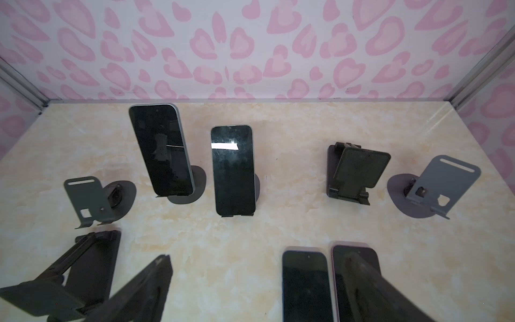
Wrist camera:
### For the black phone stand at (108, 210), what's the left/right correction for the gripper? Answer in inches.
Left: 10.3 inches

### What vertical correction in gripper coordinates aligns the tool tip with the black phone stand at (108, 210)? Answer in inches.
Down: 5.1 inches

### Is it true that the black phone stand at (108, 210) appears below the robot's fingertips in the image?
No

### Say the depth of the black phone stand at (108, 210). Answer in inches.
12.6 inches

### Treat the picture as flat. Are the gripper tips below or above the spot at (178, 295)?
Above

